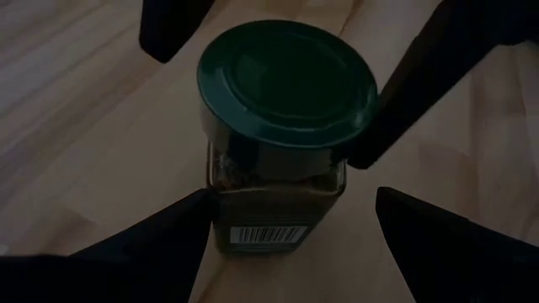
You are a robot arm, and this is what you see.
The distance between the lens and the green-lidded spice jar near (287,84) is 0.066 m.
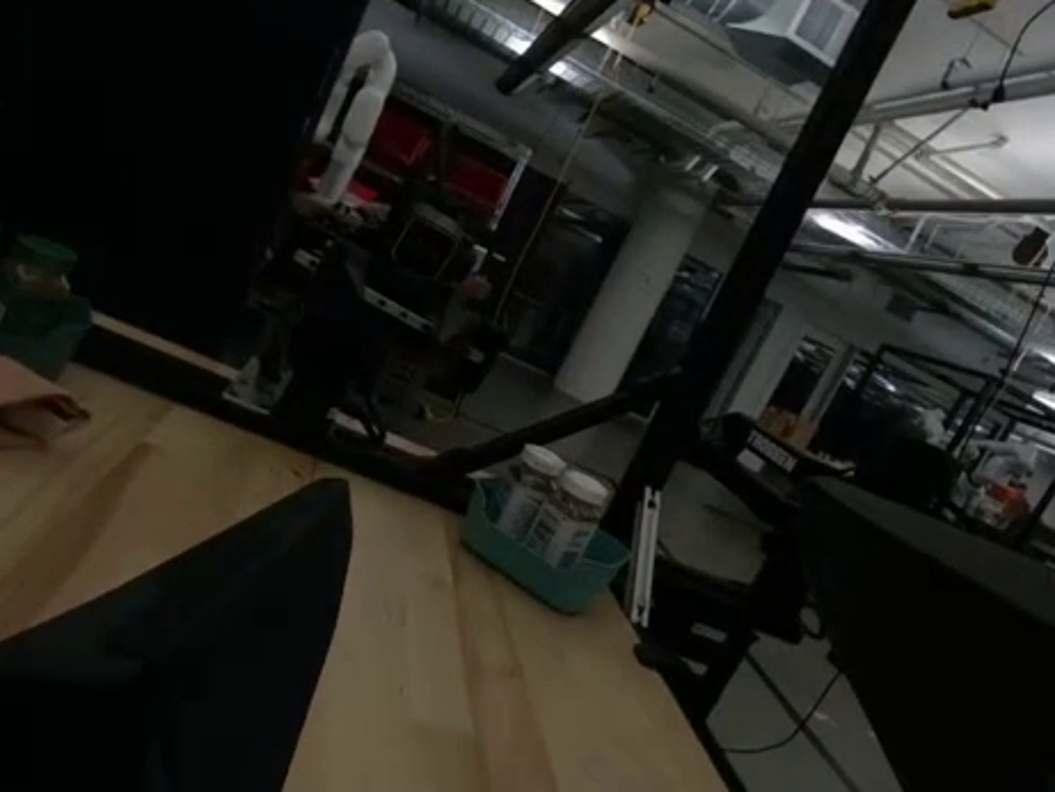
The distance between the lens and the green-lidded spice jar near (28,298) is 0.604 m.
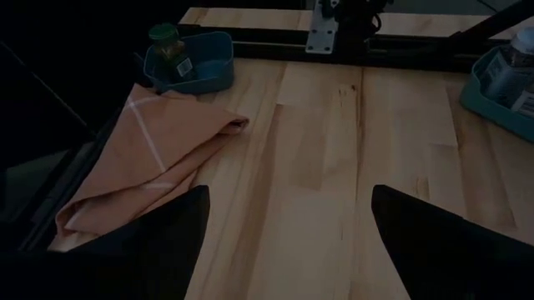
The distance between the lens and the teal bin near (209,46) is 0.528 m.
